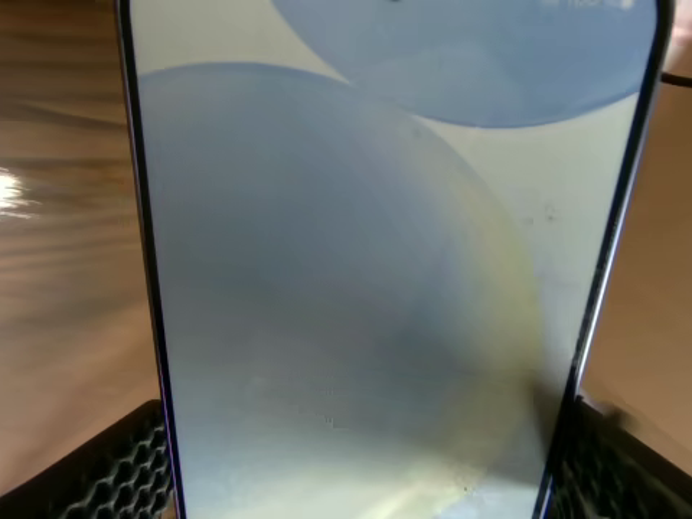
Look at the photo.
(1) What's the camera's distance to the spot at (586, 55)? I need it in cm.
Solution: 6.4cm
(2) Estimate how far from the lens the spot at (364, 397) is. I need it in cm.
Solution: 8.4cm
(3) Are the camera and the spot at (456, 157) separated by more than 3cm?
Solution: Yes
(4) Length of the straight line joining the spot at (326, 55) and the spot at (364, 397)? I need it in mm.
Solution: 57mm
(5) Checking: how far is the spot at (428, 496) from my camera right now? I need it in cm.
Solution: 9.2cm
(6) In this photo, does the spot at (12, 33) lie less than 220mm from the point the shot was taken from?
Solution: Yes
